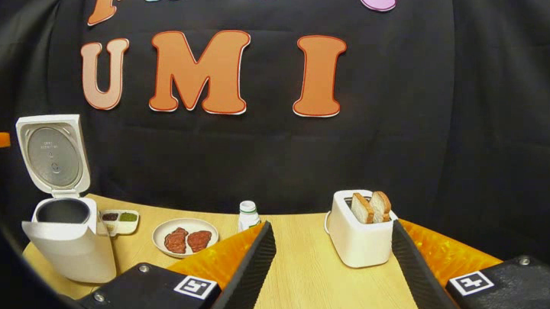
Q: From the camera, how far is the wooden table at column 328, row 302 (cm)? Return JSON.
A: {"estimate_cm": 42.3}
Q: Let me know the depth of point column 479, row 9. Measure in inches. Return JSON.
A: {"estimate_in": 20.1}
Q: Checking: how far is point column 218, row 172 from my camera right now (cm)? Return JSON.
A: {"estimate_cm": 88.4}
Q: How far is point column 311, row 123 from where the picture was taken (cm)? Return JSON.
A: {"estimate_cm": 81.2}
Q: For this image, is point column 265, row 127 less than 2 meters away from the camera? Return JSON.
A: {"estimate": true}
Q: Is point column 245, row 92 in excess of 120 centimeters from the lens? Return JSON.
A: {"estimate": false}
